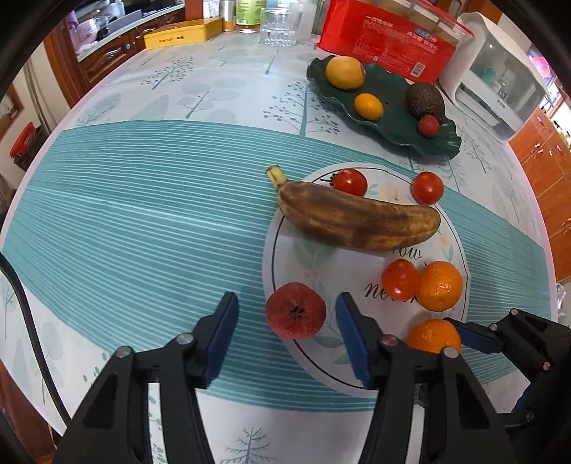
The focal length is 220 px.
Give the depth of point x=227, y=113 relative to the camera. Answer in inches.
8.0 in
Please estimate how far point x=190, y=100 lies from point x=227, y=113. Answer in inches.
2.5 in
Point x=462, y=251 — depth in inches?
6.9 in
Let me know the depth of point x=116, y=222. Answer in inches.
5.7 in
